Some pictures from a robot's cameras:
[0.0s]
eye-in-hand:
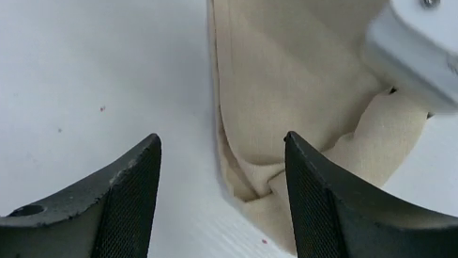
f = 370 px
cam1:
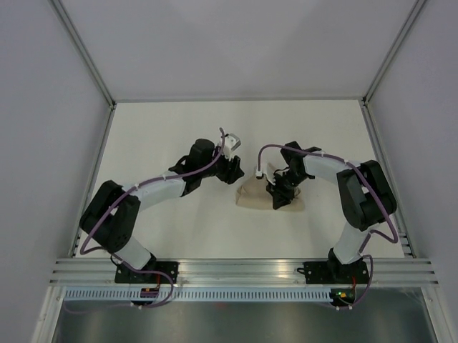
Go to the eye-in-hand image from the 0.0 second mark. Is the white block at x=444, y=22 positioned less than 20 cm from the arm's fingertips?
Yes

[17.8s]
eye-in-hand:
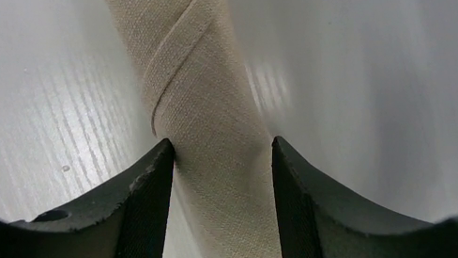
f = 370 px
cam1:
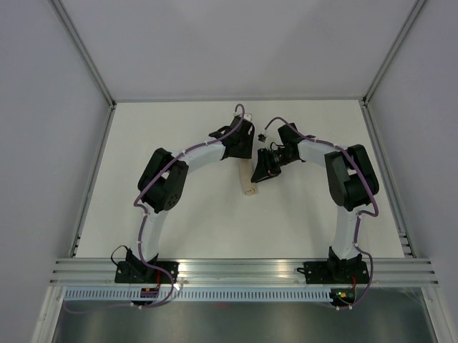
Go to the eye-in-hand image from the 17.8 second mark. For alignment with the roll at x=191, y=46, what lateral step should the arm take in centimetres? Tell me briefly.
1.1 cm to the left to line up with the roll at x=191, y=46.

